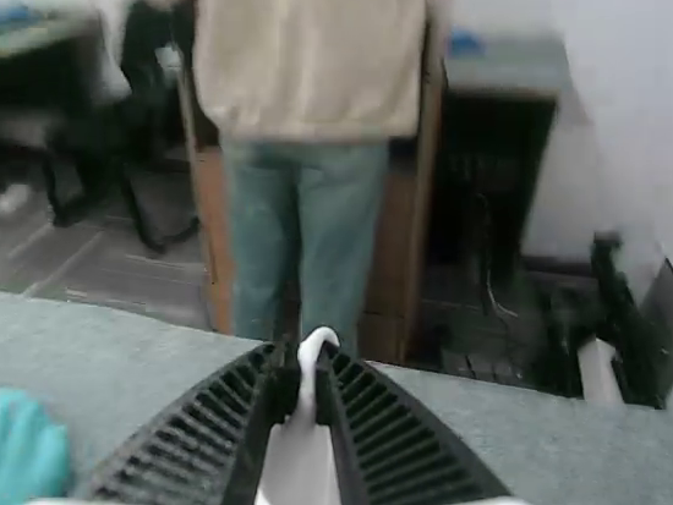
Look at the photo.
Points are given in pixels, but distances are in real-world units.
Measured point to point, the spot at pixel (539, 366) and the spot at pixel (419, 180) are 68.8 centimeters apart.
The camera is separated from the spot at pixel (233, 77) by 91.1 centimeters.
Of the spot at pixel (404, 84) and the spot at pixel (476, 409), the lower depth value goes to the spot at pixel (476, 409).
